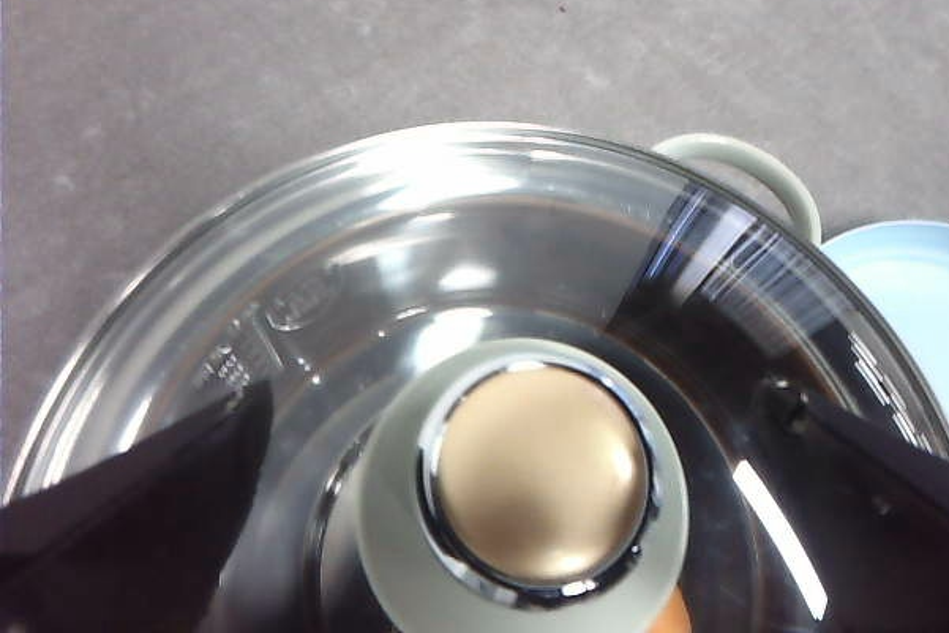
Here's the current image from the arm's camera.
The tool-frame vertical offset from the gripper line to the lid knob seen at (542, 486) comes out to 2 centimeters down.
